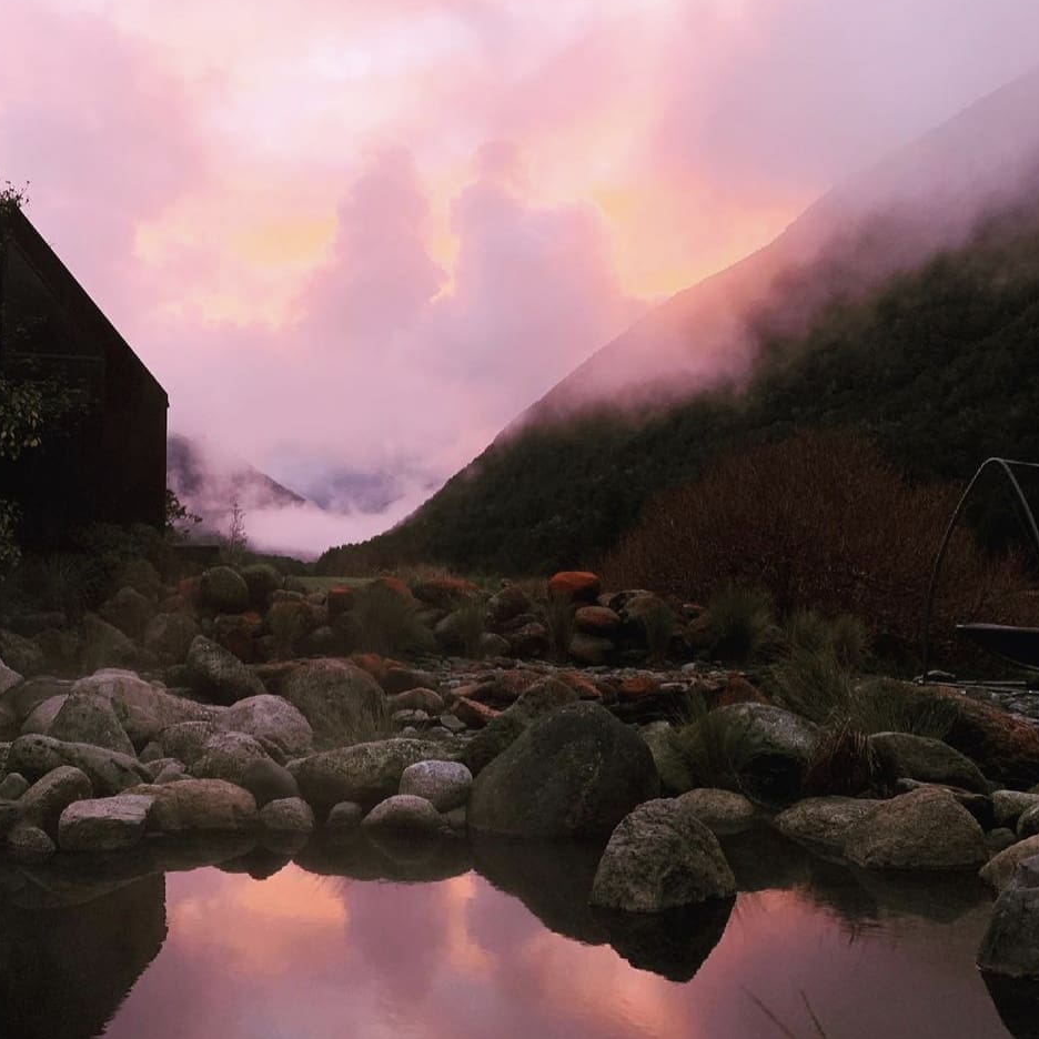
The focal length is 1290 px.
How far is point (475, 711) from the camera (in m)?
9.602
